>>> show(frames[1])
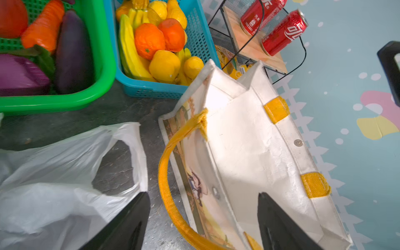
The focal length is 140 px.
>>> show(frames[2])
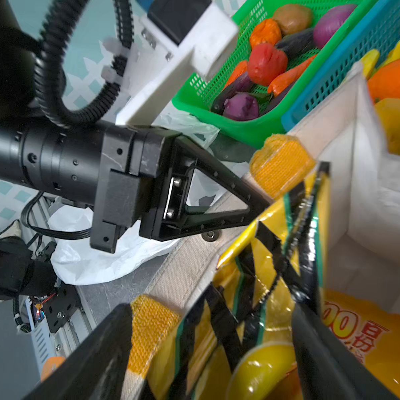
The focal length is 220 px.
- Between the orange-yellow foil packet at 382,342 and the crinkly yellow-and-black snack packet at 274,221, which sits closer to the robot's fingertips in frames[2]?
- The crinkly yellow-and-black snack packet.
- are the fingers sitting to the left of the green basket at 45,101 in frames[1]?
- No.
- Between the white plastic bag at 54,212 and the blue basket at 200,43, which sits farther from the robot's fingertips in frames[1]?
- The blue basket.
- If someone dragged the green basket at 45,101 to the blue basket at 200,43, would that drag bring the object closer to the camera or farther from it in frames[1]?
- Farther.
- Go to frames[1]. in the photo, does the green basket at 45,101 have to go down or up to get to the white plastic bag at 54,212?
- Down.
